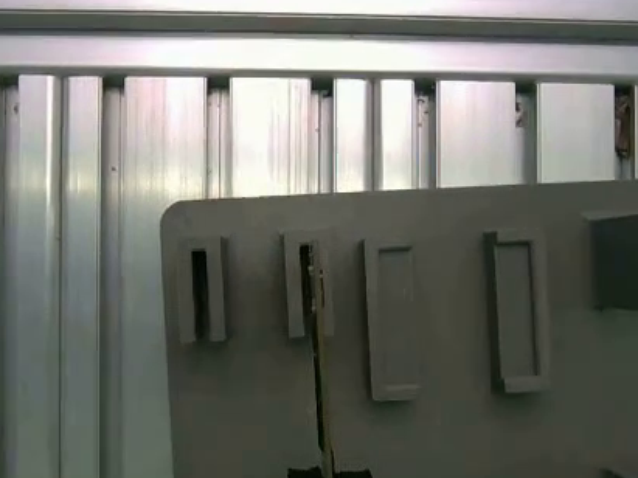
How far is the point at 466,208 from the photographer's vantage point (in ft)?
0.76

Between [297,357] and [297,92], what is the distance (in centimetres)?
10.1

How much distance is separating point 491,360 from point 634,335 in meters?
0.06

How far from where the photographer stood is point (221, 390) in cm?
22.2

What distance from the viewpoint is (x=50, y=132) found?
0.23 metres

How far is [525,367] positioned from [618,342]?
41 millimetres

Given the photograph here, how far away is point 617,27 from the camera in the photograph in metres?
0.25

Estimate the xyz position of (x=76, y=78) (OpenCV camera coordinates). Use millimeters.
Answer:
(-92, -61, 231)

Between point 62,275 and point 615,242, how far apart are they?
20.3 cm

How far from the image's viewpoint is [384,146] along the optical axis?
239 mm

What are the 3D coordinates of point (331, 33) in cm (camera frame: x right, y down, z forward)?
(0.5, -8.0, 24.4)

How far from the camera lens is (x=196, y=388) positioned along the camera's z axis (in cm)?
22.2

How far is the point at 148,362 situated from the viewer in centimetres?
22.8

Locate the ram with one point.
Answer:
(322, 362)

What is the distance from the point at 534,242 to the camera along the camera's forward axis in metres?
0.22
